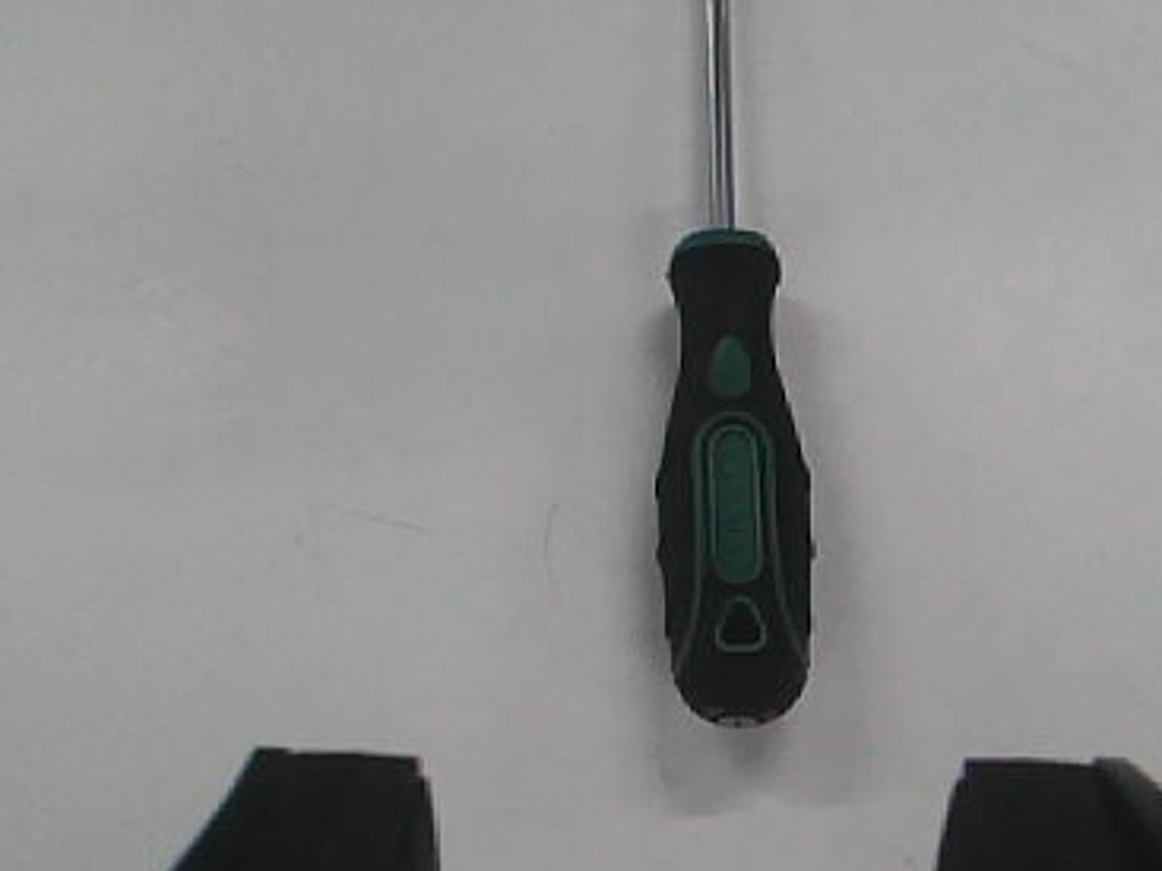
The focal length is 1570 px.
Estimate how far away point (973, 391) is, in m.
0.348
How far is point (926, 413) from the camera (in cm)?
34.6
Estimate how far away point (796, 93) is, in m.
0.382
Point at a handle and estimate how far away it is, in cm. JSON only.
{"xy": [732, 473], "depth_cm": 31.3}
